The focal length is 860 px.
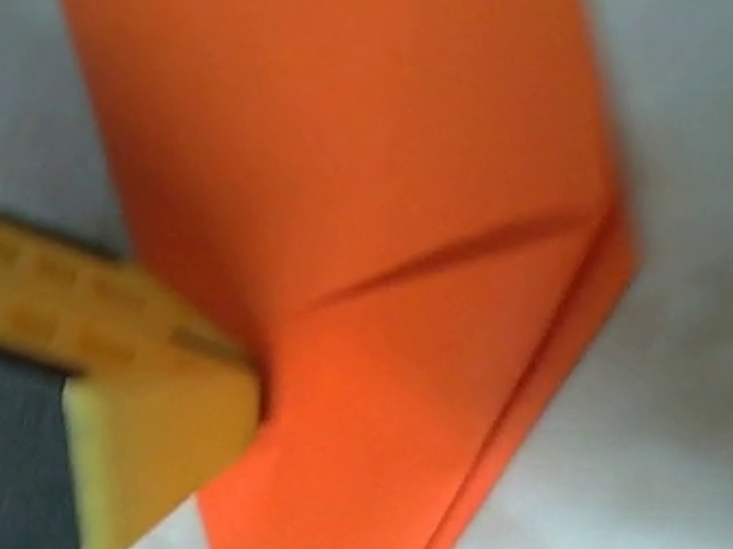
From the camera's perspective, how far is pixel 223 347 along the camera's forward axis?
150 mm

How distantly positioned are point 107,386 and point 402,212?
0.050 meters

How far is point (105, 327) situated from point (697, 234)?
0.287 ft

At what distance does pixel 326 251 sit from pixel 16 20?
9.8 cm

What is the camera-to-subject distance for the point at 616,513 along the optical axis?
0.114m

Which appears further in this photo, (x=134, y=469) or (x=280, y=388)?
(x=280, y=388)

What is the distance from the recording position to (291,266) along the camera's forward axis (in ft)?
0.473

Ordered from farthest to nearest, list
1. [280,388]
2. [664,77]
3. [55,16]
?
[55,16] > [280,388] > [664,77]

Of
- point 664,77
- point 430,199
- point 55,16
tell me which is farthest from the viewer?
point 55,16

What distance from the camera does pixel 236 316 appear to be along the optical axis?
6.08 inches

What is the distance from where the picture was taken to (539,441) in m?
0.120

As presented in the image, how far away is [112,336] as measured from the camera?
0.443ft

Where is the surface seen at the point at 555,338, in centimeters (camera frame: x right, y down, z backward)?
(2.5, 0.9, -11.6)

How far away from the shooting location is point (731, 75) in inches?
3.88

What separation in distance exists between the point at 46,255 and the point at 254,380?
0.142 feet

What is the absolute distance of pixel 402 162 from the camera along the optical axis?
0.417 feet

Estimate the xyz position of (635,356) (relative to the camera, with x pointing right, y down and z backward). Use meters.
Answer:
(0.033, 0.010, -0.110)

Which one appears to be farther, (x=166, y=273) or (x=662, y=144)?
(x=166, y=273)

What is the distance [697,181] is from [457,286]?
1.38 inches

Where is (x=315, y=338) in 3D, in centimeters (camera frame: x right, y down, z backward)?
(-0.9, 1.1, -14.3)

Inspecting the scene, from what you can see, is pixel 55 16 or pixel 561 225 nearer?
pixel 561 225

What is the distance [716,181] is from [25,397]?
92 millimetres

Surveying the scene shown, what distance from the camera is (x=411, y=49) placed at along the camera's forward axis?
0.405 ft
